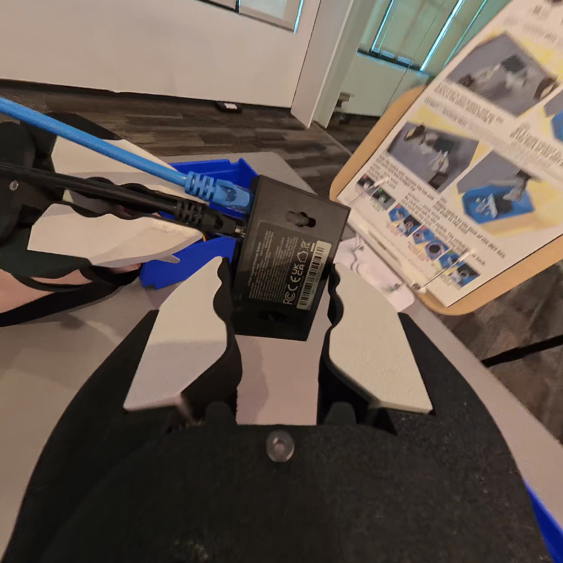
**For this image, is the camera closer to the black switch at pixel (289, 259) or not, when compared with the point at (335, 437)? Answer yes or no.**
no

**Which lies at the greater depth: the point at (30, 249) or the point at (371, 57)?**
the point at (371, 57)

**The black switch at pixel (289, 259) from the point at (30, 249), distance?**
13.7cm

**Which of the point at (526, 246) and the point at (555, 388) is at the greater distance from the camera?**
the point at (555, 388)

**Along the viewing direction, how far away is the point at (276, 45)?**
258.2cm

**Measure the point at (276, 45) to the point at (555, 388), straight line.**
390.9cm

